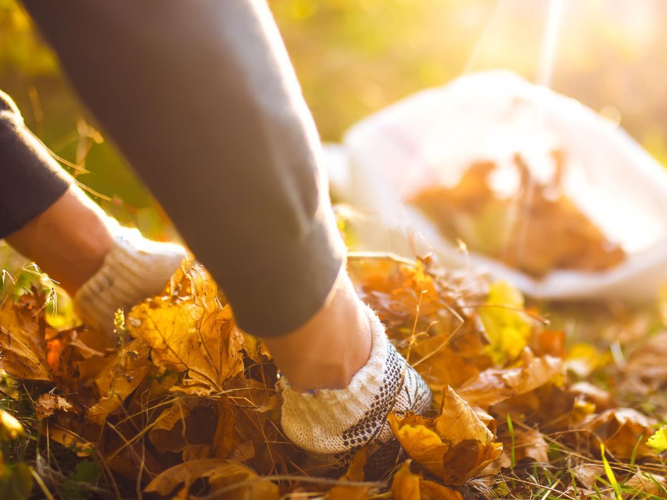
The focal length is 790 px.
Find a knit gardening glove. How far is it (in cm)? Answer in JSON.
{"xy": [356, 411], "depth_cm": 54.8}
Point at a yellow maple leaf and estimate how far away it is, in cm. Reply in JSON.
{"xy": [448, 440], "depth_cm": 58.4}
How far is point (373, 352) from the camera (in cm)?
56.9
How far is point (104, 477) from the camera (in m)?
0.574
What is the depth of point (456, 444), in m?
0.580
